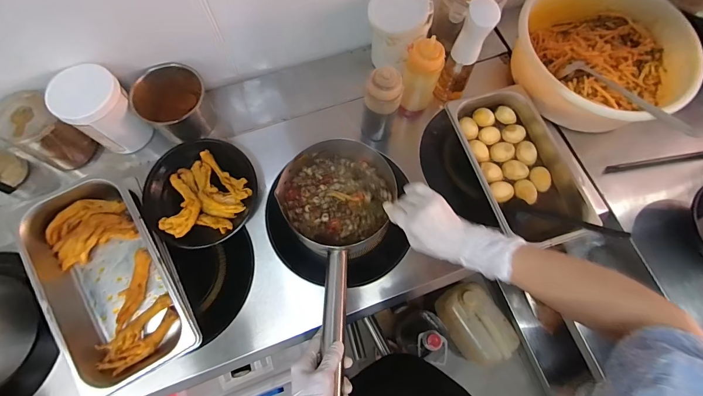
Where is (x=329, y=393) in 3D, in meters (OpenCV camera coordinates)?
(-0.027, 0.244, 0.421)

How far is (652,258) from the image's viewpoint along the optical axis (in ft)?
2.18

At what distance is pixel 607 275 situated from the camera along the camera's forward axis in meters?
0.38

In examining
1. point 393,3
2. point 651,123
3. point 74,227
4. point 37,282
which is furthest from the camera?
point 651,123

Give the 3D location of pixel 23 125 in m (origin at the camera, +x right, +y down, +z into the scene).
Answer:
(-0.568, -0.125, 0.586)

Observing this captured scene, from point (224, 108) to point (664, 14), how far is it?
3.294 ft

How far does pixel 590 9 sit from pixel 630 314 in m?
0.86

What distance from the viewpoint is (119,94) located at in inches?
24.15

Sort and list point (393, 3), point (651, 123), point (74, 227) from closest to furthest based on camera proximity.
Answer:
point (74, 227) → point (393, 3) → point (651, 123)

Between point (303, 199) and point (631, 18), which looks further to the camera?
point (631, 18)

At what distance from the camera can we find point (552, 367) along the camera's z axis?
4.024 ft

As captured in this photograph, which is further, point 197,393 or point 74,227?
point 197,393

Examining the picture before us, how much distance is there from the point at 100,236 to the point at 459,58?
0.73 m

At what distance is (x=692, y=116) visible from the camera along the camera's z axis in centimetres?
87.6

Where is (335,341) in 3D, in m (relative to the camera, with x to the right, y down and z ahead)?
(-0.024, 0.210, 0.496)

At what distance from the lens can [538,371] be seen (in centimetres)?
126.8

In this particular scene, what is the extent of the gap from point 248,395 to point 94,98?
72.5 cm

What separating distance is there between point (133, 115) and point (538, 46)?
0.90m

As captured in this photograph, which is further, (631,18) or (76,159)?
(631,18)

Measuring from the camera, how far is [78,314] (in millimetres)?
549

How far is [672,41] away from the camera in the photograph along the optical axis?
29.29 inches

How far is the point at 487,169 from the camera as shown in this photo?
2.183 ft

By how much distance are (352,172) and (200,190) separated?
0.957 ft
